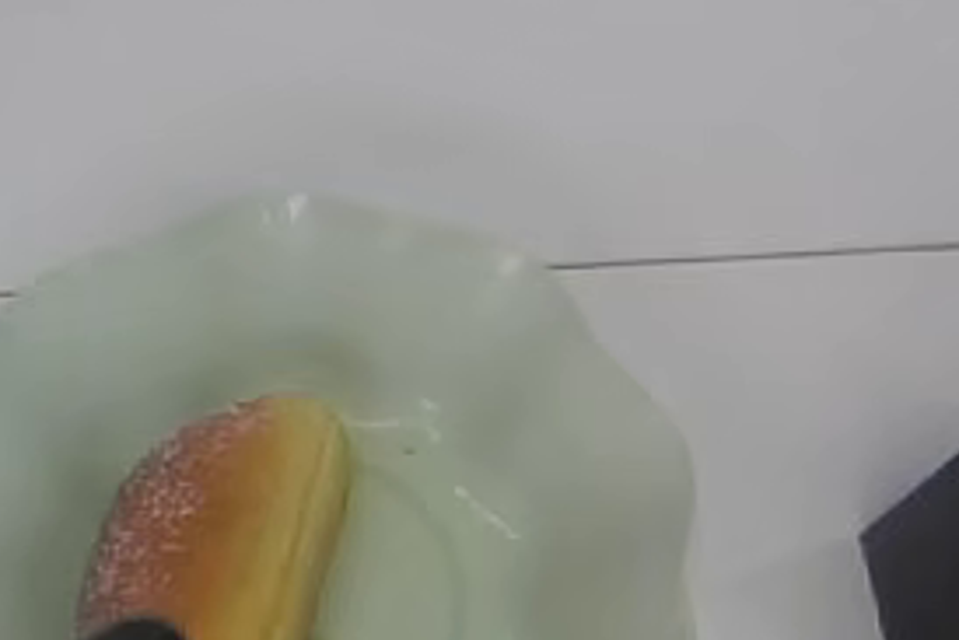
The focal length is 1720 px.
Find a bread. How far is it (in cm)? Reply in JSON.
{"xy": [218, 543], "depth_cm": 45.5}
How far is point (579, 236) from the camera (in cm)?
58.0
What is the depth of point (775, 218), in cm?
59.7
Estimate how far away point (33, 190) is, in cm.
55.2
